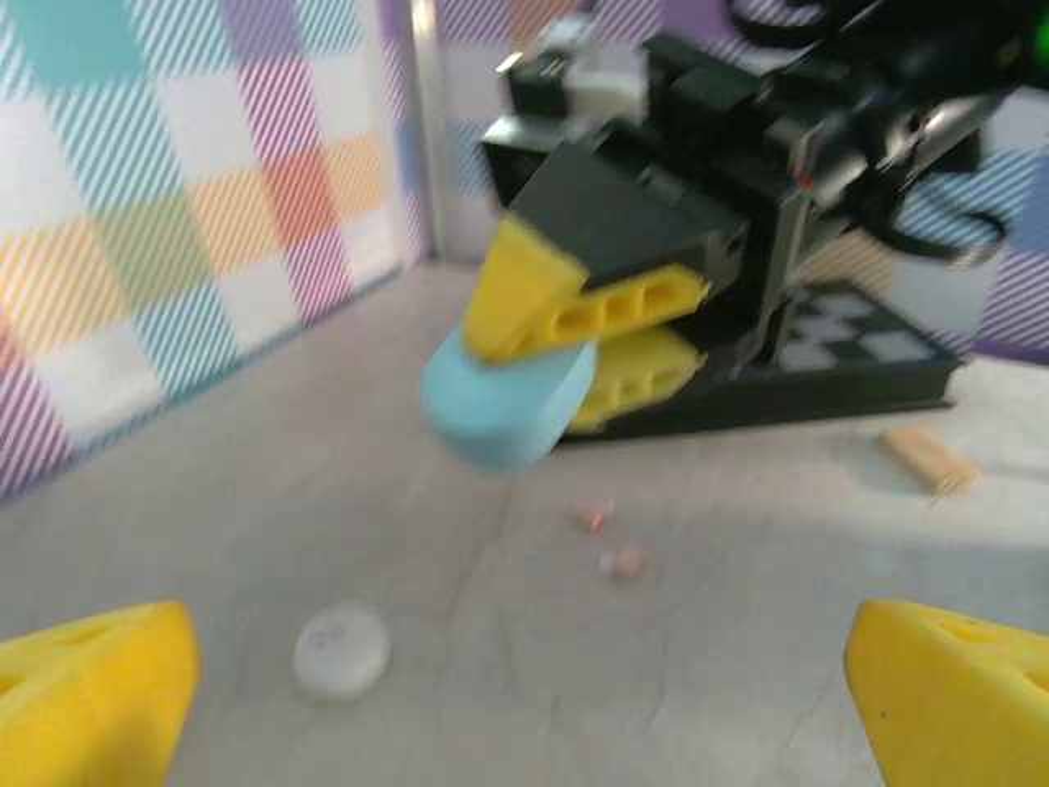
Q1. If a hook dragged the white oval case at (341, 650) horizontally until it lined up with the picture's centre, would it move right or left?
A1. right

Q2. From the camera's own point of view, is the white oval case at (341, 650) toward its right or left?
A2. left

